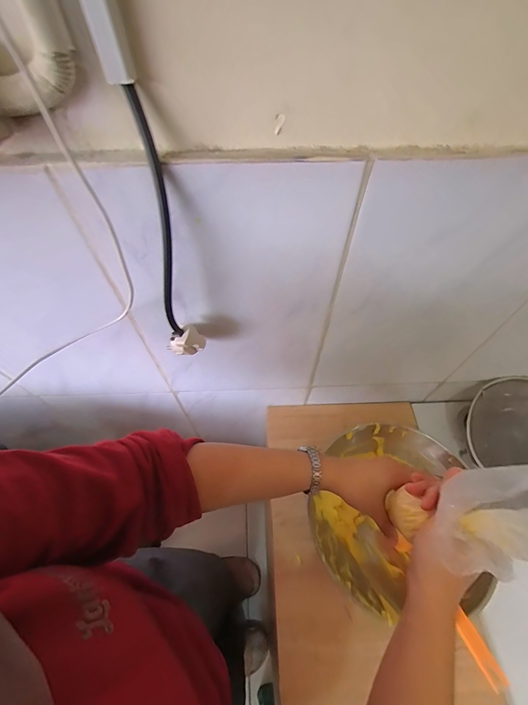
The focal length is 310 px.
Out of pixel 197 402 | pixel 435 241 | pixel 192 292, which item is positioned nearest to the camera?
pixel 435 241

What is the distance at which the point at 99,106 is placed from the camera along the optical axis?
0.745 feet

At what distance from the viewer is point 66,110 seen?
219mm

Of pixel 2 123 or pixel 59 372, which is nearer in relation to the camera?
pixel 2 123

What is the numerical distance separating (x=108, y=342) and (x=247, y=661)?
41.18 inches

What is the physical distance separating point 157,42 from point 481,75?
0.730 feet

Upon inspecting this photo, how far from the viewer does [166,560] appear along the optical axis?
0.501 m

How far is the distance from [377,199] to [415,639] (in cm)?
37.6

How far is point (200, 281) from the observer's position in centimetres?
35.6

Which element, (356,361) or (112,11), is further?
(356,361)

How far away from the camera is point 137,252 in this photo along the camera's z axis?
1.012 ft

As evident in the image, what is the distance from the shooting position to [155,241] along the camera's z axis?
310 millimetres

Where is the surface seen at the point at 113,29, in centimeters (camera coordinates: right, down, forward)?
(-8.6, -18.6, 17.8)

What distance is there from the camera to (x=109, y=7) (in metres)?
0.171

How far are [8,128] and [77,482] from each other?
0.878 feet

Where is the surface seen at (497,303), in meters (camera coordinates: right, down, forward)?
(0.297, -0.062, 0.395)

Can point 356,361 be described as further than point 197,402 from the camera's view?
No

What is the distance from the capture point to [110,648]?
19.7 cm

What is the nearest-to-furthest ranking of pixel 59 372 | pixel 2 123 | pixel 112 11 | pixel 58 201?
pixel 112 11, pixel 2 123, pixel 58 201, pixel 59 372

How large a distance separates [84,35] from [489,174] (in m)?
0.301

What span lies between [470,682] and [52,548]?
560 mm

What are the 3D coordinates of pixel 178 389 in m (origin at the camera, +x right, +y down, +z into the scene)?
(-0.157, 0.067, 0.570)

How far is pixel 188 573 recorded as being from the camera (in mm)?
517
